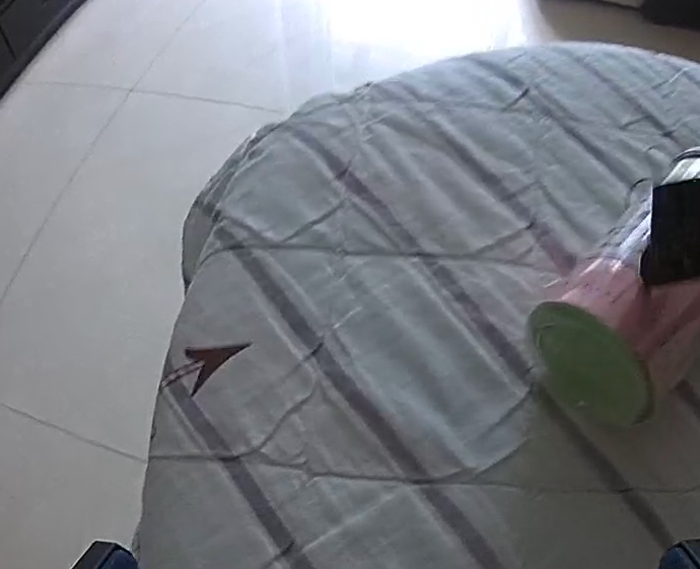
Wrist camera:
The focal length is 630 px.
Question: Distance of pixel (440, 448) from camera < 4 inches? Format: JSON
Answer: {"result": false}

Question: Which sits in front relative to the camera, pixel (229, 197) or pixel (418, 534)? Format: JSON
Answer: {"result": "pixel (418, 534)"}

Question: Is pixel (332, 263) nearer to the camera than pixel (509, 5), or the other way round? Format: JSON
Answer: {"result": "pixel (332, 263)"}

Question: Using depth, how far is pixel (509, 5) from pixel (418, 534) in inches? Format: JSON
Answer: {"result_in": 65.2}

